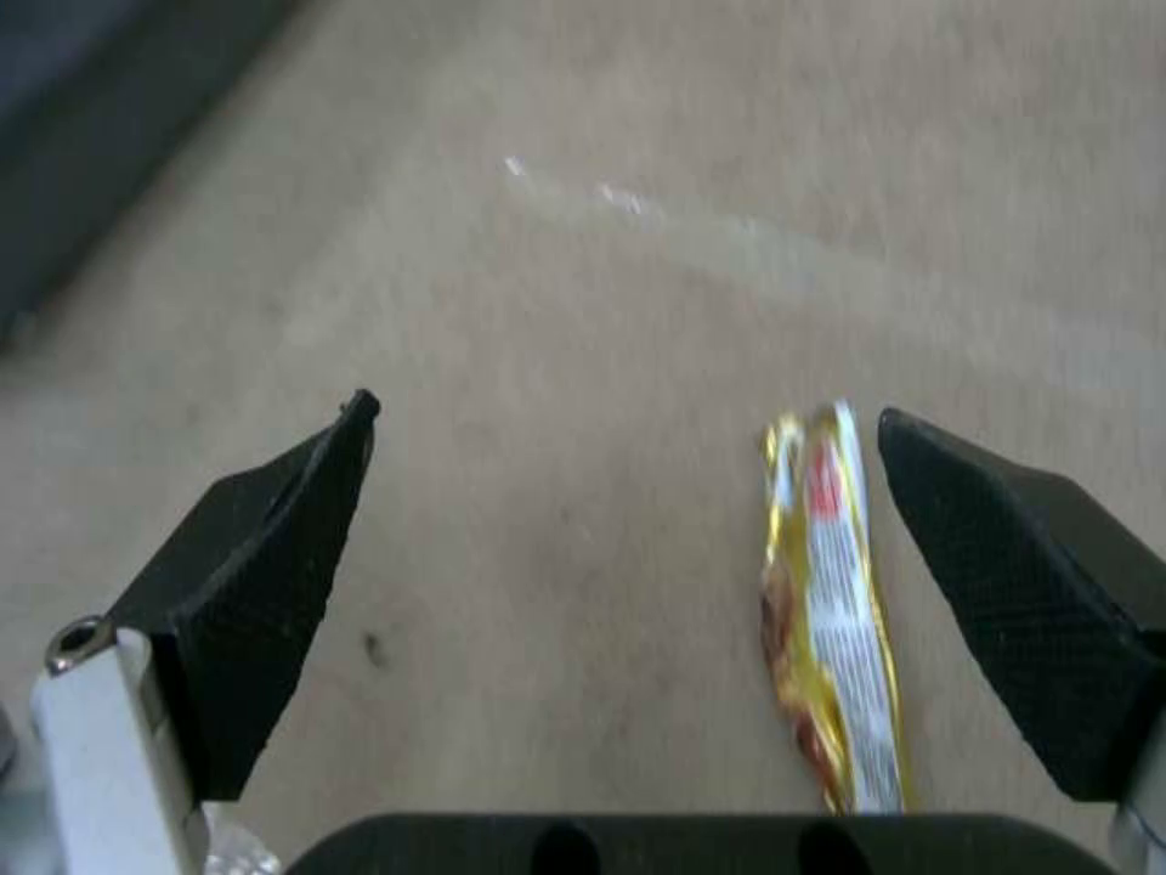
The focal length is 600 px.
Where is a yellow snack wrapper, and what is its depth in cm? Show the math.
Pixel: (824, 630)
Edges: (762, 623), (880, 605)
Size in pixels = √((880 − 762)² + (623 − 605)²) = 119 px
True size ≈ 6.1 cm
Depth = focal length × true size / size in pixels = 600 × 6.1 / 119 = 30.8 cm
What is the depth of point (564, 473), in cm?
37.1
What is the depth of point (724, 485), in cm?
34.5
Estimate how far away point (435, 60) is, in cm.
60.0
